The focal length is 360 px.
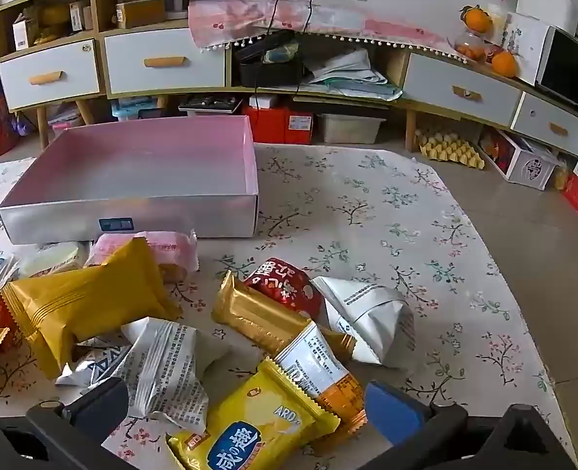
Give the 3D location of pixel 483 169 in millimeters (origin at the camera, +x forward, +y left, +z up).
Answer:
(1296, -777, 287)

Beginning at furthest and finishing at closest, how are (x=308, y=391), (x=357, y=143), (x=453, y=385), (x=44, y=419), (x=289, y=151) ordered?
(x=357, y=143) → (x=289, y=151) → (x=453, y=385) → (x=308, y=391) → (x=44, y=419)

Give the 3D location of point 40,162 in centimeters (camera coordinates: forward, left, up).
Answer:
(34.4, 28.1, 9.7)

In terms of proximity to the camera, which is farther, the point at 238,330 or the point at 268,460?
the point at 238,330

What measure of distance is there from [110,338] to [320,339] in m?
0.142

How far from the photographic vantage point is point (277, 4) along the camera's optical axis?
0.938 m

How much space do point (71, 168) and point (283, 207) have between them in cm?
27.8

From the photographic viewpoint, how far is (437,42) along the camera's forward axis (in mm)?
989

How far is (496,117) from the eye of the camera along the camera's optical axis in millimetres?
1123

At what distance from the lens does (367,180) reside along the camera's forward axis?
44.1cm

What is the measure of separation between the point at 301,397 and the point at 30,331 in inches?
7.11

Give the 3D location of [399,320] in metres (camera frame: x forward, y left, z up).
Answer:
(0.228, -0.074, -0.054)

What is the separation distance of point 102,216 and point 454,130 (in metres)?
1.445

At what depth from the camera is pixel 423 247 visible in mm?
354

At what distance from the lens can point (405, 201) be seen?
0.419 metres

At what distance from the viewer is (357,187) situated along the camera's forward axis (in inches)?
16.71

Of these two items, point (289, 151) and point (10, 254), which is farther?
point (289, 151)

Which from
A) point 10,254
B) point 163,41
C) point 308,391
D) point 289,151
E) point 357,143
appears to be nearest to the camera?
point 308,391

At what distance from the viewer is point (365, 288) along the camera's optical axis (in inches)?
9.30

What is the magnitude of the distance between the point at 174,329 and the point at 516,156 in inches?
56.40

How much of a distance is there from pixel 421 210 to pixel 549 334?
0.674m

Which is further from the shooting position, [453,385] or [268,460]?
[453,385]

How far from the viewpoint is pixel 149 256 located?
259mm
